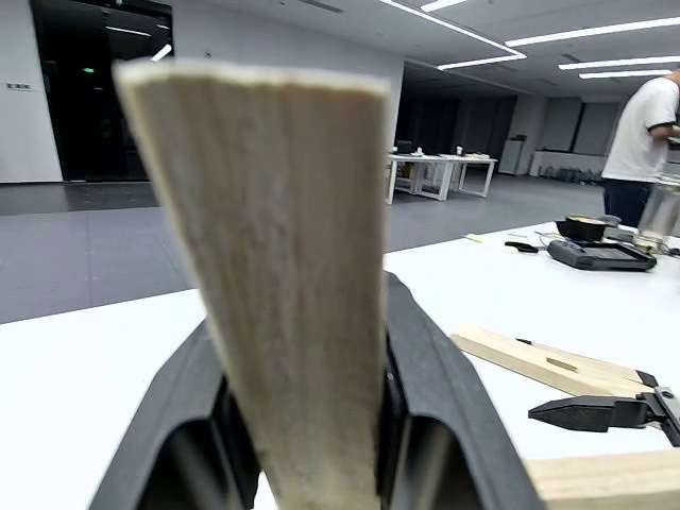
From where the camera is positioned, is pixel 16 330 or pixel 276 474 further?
pixel 16 330

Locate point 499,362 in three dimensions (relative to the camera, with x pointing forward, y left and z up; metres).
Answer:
(0.371, -0.189, -0.110)

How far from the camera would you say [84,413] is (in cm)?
26.7

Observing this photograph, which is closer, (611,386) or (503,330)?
(611,386)

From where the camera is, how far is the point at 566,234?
833 mm

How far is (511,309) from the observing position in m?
0.51

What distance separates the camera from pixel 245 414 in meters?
0.06

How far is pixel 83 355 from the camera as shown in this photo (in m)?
0.33

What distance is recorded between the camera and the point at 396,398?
56 mm

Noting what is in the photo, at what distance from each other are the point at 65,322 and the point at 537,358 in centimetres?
54.1

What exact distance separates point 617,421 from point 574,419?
2.9cm

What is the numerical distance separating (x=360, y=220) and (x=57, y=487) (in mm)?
296

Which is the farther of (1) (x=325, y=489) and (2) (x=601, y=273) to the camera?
(2) (x=601, y=273)

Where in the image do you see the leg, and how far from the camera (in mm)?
(286, 267), 52 mm

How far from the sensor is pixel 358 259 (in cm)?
5.2

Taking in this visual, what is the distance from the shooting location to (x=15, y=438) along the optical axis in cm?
23.9

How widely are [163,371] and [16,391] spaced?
13.43 inches

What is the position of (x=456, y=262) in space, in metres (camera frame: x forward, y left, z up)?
(0.675, -0.254, 0.010)
